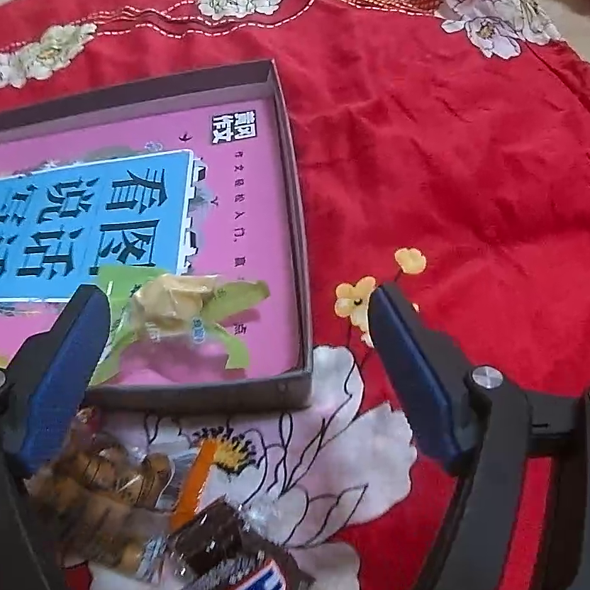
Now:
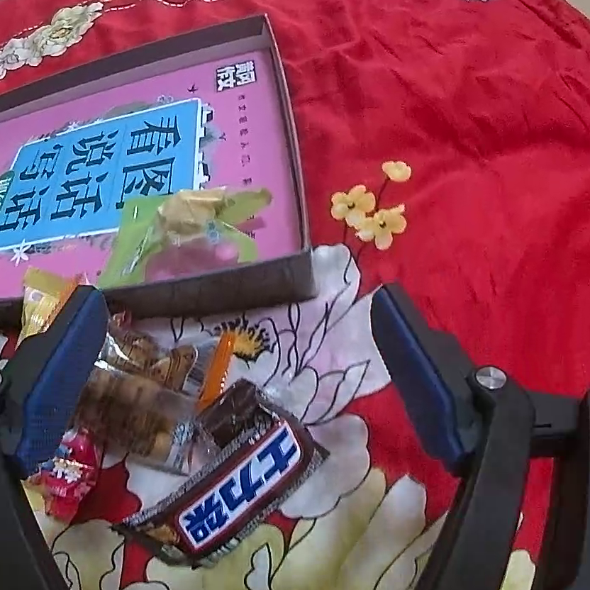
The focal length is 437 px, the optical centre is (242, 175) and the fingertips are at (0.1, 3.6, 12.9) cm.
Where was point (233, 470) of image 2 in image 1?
out of view
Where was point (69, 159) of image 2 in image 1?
[42, 205]
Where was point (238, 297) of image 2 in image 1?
[222, 402]
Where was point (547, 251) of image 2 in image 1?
[571, 364]
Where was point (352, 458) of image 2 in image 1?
[340, 586]
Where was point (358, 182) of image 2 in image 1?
[367, 273]
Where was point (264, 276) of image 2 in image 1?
[254, 387]
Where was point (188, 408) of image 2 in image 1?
[161, 524]
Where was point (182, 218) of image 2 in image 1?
[163, 311]
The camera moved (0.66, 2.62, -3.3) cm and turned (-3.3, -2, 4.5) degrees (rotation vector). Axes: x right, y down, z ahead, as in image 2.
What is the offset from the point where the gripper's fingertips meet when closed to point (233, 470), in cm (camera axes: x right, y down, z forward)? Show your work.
In image 1: out of view, so can't triangulate
Depth by eye ≈ 12.3 cm
Right of the camera ≈ -0.3 cm
Down from the camera ≈ 10.0 cm
Offset = (right, down, depth) − fingertips = (-0.3, 10.0, 12.3) − (0.1, 3.6, 12.9) = (-0.4, 6.4, -0.6) cm
If I closed now, would that point be between the fingertips? no
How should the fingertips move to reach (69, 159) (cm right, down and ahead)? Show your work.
In image 1: (42, 205)
Lens distortion: too large to triangulate
Depth by eye ≈ 31.0 cm
Right of the camera ≈ -13.0 cm
Down from the camera ≈ -1.2 cm
Offset = (right, down, depth) − fingertips = (-13.0, -1.2, 31.0) − (0.1, 3.6, 12.9) = (-13.1, -4.8, 18.1) cm
If I closed now, would that point be between the fingertips? no
